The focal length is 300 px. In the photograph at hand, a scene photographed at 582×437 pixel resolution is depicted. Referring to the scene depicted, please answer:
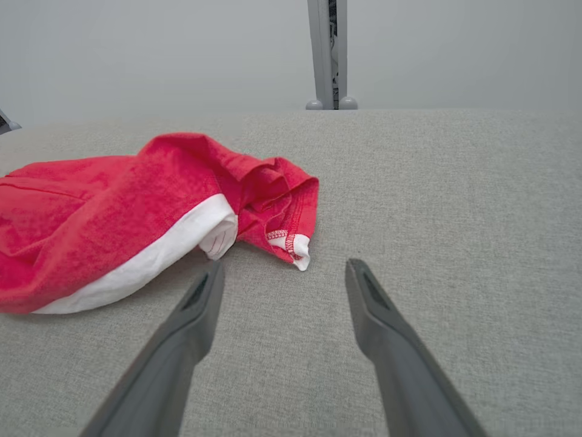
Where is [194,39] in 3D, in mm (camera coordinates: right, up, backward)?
(-194, 360, -621)

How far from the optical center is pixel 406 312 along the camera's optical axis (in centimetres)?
18.3

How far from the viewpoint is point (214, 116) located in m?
0.416

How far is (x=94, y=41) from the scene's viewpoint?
2.171 ft

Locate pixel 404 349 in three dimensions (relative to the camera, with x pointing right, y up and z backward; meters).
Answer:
(0.026, -0.030, -0.067)

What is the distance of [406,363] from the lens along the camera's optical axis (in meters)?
0.064

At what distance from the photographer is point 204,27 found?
601 millimetres

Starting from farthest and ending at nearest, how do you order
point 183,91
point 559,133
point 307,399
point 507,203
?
point 183,91, point 559,133, point 507,203, point 307,399

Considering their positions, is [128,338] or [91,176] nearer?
[128,338]

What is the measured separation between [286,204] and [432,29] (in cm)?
50.1

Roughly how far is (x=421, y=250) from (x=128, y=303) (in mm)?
215

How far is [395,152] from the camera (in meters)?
0.297

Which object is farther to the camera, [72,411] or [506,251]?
[506,251]

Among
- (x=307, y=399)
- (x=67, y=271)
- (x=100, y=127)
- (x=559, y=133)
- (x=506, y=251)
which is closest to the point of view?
(x=307, y=399)

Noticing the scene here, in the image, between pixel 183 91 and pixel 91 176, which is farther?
pixel 183 91

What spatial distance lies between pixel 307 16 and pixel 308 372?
594 millimetres

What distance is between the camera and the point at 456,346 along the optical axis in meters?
0.166

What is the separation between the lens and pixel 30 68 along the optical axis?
2.443 ft

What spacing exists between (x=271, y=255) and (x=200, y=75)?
0.593 m

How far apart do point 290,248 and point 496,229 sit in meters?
0.151

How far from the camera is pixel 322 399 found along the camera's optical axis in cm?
15.6

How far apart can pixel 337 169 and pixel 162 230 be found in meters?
0.168

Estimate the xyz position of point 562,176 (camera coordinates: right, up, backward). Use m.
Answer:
(0.225, 0.035, -0.251)
